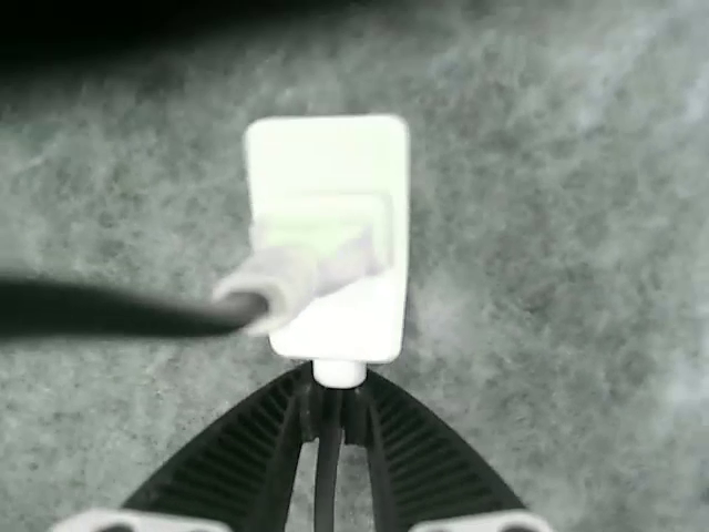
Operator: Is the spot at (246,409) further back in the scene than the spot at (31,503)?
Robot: no
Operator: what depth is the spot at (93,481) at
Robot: 14.1cm.
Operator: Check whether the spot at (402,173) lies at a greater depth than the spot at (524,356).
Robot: no
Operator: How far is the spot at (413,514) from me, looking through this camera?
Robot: 7.9cm.
